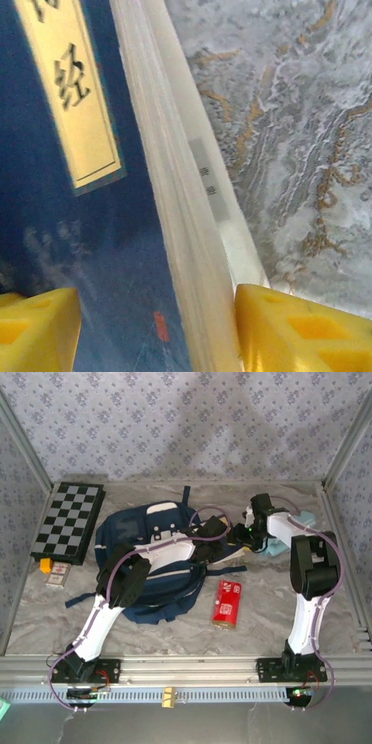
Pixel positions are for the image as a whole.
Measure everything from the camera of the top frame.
Prompt: Along the direction of approach, how far does the yellow title label near (71, 101) lie ahead of the tips?
[A] 0.103 meters
[B] 0.036 meters
[C] 0.060 meters
Response: B

Prompt: lateral delta fingertips to the yellow title label near (71, 101)
[A] 0.029 meters right
[B] 0.029 meters left
Response: B

Prompt: What up/down adjustment of the end effector, in its own frame, centers it on the yellow title label near (71, 101)?
[A] 0.054 meters down
[B] 0.054 meters up
Response: B

